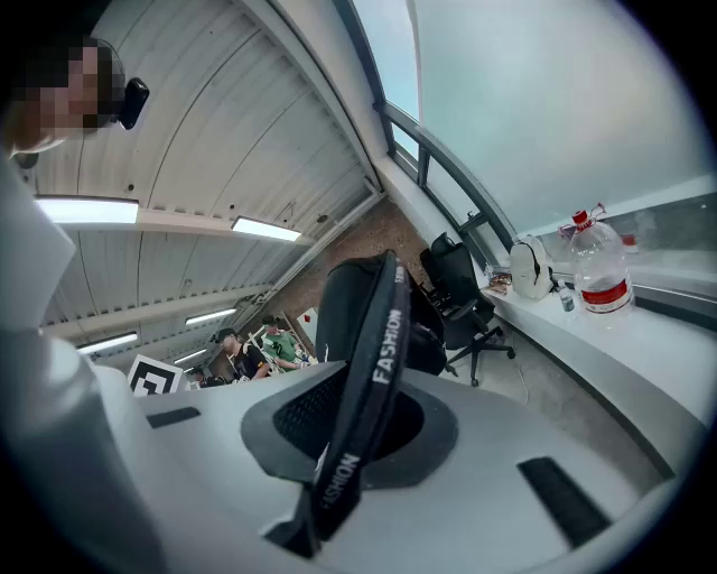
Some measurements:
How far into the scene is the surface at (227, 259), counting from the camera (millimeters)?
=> approximately 2413 millimeters
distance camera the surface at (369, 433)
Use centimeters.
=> approximately 6.6 centimeters
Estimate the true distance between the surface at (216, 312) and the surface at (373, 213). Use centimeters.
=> approximately 407.9 centimeters
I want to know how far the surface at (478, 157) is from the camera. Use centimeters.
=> approximately 85.6 centimeters
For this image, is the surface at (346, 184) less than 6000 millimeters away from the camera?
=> yes
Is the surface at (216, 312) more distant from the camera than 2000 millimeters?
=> yes
